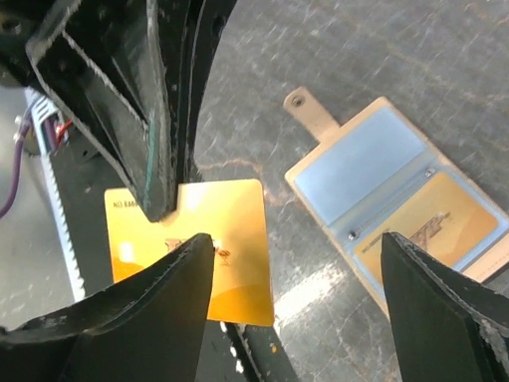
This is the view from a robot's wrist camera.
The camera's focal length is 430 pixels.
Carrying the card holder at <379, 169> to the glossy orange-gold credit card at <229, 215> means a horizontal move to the left in the frame.
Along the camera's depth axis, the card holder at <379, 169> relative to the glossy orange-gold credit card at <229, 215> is farther.
